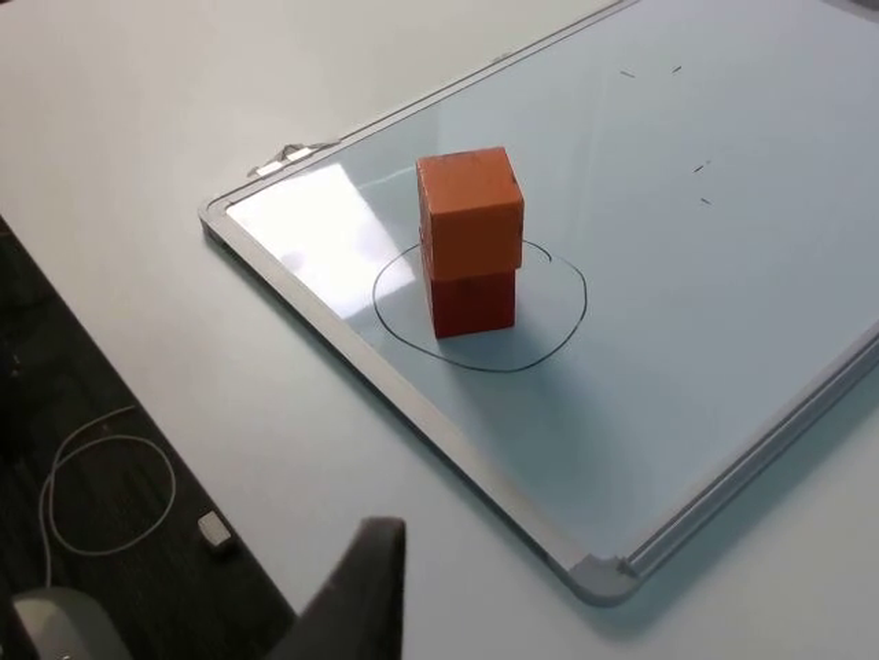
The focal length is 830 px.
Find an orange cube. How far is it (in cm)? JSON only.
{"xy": [470, 206], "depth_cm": 43.9}
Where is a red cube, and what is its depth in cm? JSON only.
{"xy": [470, 297], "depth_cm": 49.2}
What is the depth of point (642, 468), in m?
0.454
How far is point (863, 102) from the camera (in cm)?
67.0
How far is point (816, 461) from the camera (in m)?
0.464
